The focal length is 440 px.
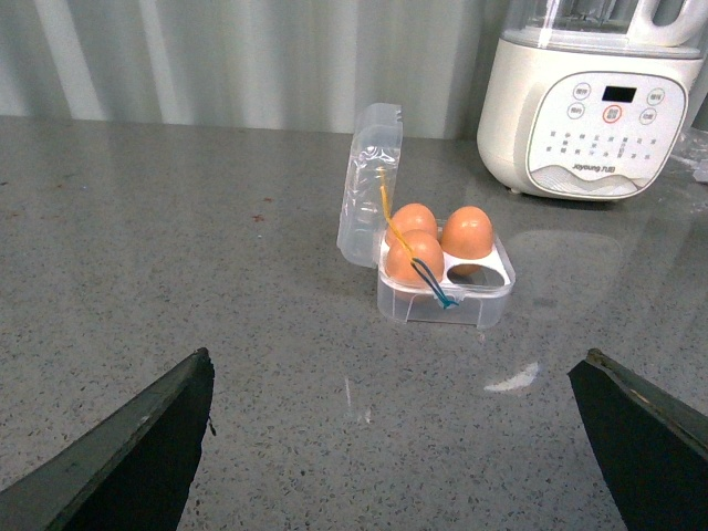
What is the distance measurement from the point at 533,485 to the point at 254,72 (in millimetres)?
693

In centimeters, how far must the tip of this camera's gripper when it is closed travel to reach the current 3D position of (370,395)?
17.5

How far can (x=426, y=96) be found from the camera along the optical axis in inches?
28.50

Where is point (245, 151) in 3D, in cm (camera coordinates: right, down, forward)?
(-16.0, -18.0, 65.4)

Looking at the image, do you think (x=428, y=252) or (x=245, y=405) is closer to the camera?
(x=245, y=405)

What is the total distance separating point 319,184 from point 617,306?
35.3cm

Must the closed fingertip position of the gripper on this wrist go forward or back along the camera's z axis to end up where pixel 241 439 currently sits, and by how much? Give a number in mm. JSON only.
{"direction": "forward", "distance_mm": 136}

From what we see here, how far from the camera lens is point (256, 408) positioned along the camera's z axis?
25.5 centimetres

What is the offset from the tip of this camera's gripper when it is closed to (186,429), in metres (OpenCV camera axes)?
(-0.041, 0.009, -0.016)

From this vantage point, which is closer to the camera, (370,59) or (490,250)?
(490,250)

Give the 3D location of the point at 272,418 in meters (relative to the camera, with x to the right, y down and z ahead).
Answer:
(-0.046, 0.083, 0.250)

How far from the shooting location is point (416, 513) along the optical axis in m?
0.209

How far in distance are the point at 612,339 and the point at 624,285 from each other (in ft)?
0.289

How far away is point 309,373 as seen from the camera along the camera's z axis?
28.0cm

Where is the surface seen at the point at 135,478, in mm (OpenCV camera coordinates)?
(-35, 33, 70)

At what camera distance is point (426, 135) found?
0.757 metres

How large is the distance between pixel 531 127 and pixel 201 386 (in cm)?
47.9

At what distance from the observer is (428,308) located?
1.043ft

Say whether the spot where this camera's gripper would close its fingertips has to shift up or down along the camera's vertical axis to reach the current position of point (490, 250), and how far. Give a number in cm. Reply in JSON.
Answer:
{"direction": "up", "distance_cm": 3.9}

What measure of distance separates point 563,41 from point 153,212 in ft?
1.533

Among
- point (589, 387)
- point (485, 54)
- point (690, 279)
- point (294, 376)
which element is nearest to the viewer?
point (589, 387)

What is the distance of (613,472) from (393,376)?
19.8cm

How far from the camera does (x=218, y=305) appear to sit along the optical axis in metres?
0.334

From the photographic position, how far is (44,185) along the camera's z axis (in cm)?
50.9

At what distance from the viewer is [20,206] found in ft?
1.514

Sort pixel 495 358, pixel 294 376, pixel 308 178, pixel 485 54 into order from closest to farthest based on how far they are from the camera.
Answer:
pixel 294 376 < pixel 495 358 < pixel 308 178 < pixel 485 54

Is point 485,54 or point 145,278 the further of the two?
point 485,54
